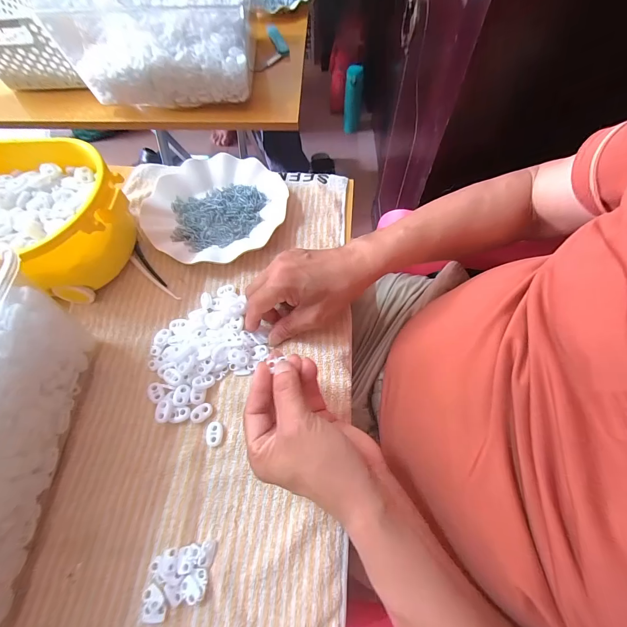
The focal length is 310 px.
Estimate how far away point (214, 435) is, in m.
0.302
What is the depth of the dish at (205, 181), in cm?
42.1
